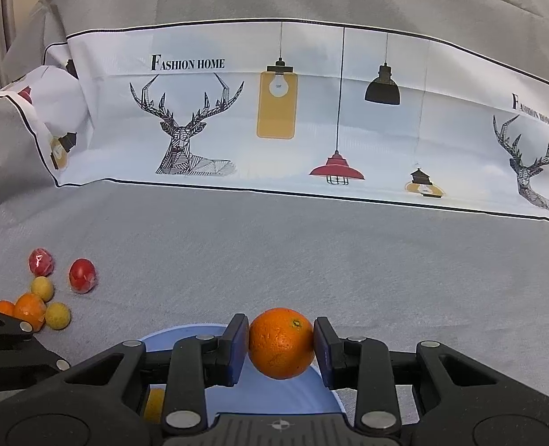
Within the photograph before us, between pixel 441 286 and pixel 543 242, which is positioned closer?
pixel 441 286

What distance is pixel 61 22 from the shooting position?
46.1 cm

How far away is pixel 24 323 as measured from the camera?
0.413 feet

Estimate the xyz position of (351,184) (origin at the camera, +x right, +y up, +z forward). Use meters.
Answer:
(0.110, 0.057, 0.469)

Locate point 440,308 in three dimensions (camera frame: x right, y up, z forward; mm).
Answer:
(166, -83, 294)

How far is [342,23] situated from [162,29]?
295mm

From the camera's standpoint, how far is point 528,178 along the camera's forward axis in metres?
0.480

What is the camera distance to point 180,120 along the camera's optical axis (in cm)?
52.1

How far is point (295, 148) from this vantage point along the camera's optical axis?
1.673 feet

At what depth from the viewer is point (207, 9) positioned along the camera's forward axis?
0.457 m

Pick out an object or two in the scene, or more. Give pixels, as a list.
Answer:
- patterned fabric band (285,116)

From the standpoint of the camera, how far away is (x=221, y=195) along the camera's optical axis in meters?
0.439

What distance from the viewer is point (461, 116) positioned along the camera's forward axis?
0.465 meters

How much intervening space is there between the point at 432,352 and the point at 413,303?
23.9 centimetres

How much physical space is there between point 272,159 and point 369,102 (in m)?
0.180

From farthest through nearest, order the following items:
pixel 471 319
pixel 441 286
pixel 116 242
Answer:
pixel 116 242, pixel 441 286, pixel 471 319

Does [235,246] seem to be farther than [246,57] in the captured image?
No

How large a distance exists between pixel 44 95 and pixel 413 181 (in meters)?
0.605
